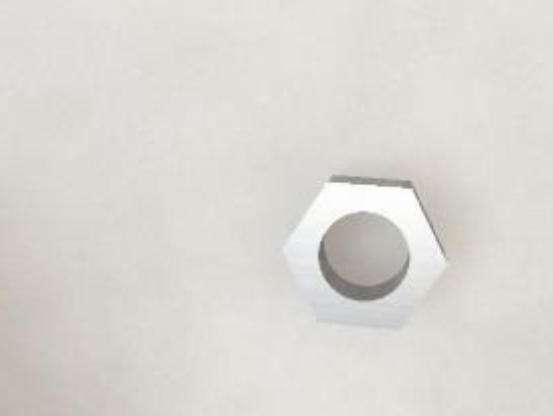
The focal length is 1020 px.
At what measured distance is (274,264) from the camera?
0.652 feet

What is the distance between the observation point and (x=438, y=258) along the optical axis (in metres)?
0.181

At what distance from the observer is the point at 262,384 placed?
0.202m

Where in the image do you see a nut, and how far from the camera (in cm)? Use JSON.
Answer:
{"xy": [347, 295], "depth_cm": 18.6}

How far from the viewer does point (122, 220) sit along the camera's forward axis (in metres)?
0.202

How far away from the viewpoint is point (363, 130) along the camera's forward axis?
7.61 inches
